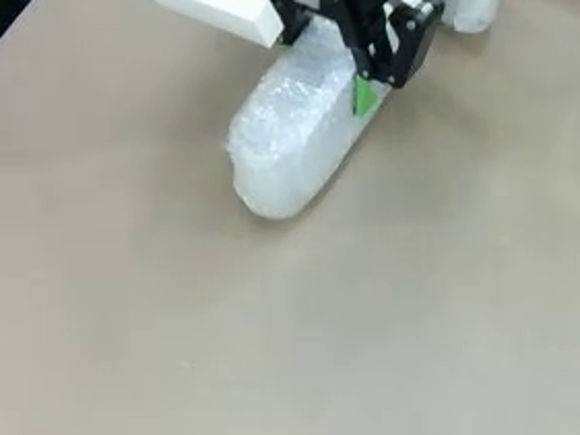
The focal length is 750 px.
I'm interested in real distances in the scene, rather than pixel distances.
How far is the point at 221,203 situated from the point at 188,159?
44 millimetres

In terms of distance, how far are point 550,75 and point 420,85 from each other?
10.7 cm

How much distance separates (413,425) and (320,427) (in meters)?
0.059

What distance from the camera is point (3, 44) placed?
595mm

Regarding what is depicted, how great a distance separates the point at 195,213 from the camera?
1.712 feet

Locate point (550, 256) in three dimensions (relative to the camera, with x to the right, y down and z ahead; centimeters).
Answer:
(18.1, 2.5, 50.0)

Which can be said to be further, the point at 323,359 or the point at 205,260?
the point at 205,260

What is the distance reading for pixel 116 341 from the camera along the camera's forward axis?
0.485m

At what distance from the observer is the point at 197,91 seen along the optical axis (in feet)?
1.848

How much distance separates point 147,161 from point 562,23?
35.4cm

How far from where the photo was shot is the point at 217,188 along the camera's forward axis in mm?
529

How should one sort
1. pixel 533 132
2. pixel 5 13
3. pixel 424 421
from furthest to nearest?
1. pixel 5 13
2. pixel 533 132
3. pixel 424 421

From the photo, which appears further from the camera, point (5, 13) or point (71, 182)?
point (5, 13)

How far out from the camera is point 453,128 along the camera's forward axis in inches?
21.40

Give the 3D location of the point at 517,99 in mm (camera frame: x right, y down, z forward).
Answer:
(173, -92, 552)

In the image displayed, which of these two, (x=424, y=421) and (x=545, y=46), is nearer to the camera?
(x=424, y=421)

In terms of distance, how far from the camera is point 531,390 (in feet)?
1.515

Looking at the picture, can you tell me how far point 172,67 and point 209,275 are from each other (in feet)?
0.581

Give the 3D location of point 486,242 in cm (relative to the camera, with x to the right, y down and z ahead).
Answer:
(13.6, 1.6, 50.6)

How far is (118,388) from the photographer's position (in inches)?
18.58

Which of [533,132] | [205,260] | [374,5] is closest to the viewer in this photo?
[374,5]

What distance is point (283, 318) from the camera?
488 millimetres

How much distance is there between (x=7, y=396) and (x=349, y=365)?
23.2cm
